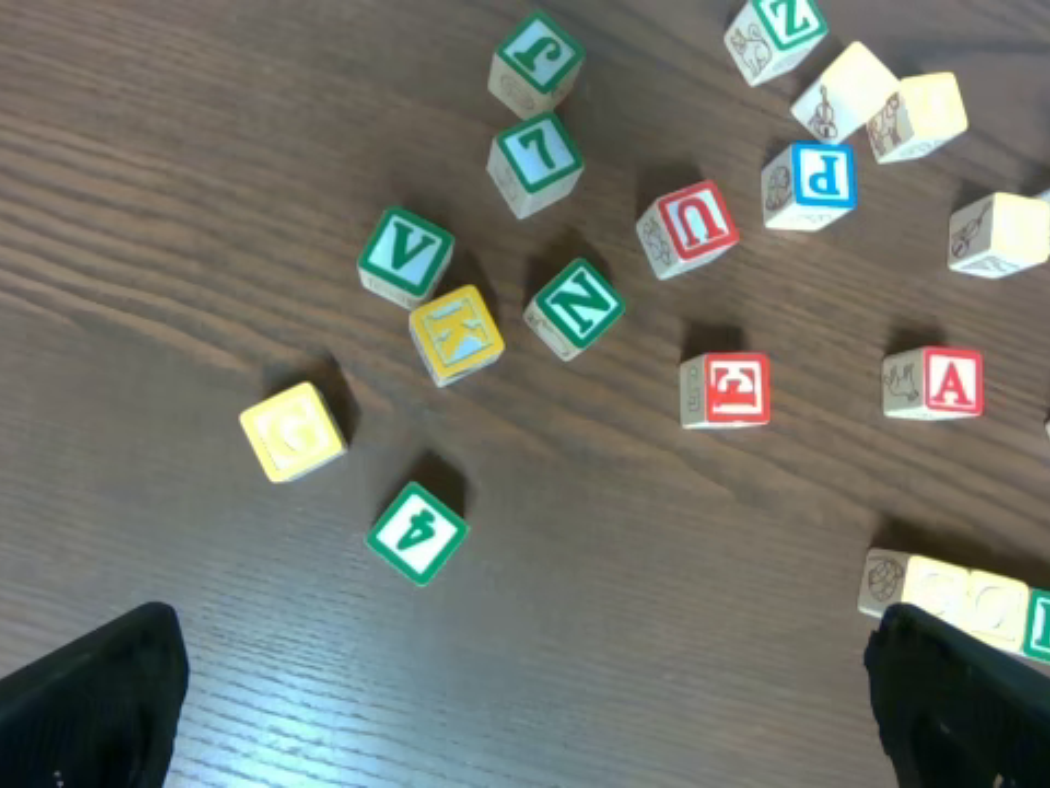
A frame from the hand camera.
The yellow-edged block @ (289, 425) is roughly 3cm across.
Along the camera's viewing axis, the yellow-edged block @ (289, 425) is 27cm out.
